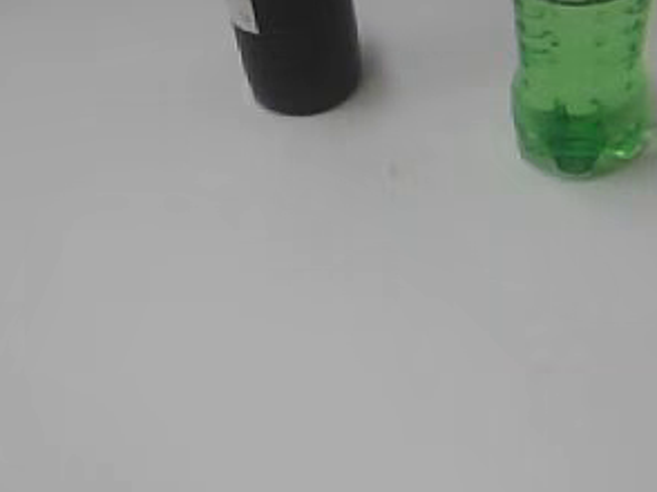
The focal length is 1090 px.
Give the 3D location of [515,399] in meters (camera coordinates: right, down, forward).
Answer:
(0.071, 0.058, 0.413)

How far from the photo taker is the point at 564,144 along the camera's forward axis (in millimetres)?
480

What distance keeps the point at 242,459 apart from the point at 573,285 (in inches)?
6.03

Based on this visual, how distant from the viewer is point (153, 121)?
56.8 centimetres

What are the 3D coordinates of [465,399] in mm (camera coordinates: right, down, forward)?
(53, 59, 417)

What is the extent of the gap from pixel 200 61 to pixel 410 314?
0.22 m

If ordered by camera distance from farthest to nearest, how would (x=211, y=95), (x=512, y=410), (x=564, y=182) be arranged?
(x=211, y=95), (x=564, y=182), (x=512, y=410)

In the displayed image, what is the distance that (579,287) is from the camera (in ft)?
1.47

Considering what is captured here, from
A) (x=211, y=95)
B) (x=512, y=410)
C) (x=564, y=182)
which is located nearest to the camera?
(x=512, y=410)

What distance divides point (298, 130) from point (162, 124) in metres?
0.07

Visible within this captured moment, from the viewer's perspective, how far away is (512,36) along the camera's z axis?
58.0cm

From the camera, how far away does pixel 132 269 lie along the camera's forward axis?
0.49 metres

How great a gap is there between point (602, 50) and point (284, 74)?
16.4 centimetres

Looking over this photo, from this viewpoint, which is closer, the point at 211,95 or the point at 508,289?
the point at 508,289

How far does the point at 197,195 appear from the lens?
0.52m

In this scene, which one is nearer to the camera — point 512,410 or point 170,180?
point 512,410

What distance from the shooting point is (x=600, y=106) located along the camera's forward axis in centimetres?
46.4

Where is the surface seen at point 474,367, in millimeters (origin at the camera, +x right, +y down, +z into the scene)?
(58, 48, 427)

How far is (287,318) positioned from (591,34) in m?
0.17

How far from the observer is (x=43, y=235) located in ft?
1.69

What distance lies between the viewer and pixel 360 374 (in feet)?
1.42

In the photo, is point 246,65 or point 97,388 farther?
point 246,65

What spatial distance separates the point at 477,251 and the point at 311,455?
0.12m
